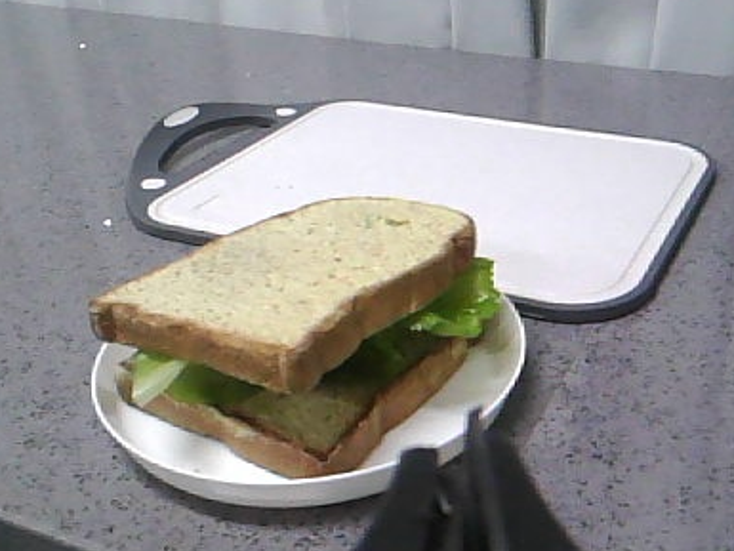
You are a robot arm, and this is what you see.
Report the depth value at the spot at pixel <222, 100>.
Answer:
~31.0 inches.
Is the spot at pixel <723, 225> out past 50 inches from the camera? Write 1 for yes and 0 for no.
Answer:
0
From this vantage point, how far off is the spot at pixel <515, 420>?
Answer:
~15.3 inches.
What's the distance from my viewpoint to the spot at pixel <111, 513>?
Answer:
~14.2 inches.
Roughly how far is the spot at pixel <222, 100> from the spot at pixel <86, 4> in the actual scene?
Answer:
~15.7 inches.
What distance is the spot at pixel <86, 4> from the camera at?
Answer:
~43.1 inches.
